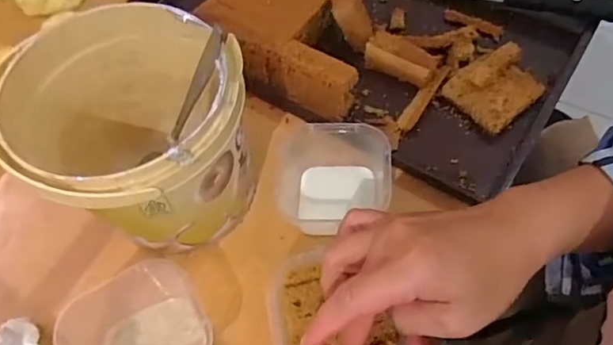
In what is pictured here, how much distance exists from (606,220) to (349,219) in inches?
5.86

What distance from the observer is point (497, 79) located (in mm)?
406

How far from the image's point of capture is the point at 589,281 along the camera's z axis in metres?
0.339

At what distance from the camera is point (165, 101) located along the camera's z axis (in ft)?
1.334

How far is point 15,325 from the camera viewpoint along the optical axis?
1.198ft

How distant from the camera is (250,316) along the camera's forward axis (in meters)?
0.364

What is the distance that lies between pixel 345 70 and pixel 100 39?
165 mm

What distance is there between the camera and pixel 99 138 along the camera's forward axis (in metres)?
0.399

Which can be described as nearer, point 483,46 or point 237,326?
point 237,326

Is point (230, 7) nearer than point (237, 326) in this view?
No

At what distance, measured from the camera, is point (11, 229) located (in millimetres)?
419

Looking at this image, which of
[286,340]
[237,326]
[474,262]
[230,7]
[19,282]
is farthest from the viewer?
[230,7]

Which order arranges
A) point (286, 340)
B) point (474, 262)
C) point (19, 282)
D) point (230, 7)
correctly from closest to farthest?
1. point (474, 262)
2. point (286, 340)
3. point (19, 282)
4. point (230, 7)

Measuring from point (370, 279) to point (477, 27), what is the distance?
0.964 ft

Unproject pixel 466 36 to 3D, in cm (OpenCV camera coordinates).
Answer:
(14.0, -11.7, 44.0)

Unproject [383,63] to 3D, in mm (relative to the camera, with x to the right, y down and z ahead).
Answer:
(66, -90, 431)

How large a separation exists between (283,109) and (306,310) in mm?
179

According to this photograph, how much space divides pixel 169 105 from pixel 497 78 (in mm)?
254

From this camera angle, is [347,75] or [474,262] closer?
[474,262]

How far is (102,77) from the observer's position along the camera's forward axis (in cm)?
37.4

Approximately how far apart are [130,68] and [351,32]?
0.560ft

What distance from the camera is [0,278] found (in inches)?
15.80

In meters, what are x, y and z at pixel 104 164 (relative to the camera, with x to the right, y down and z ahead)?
(-0.141, -0.005, 0.403)
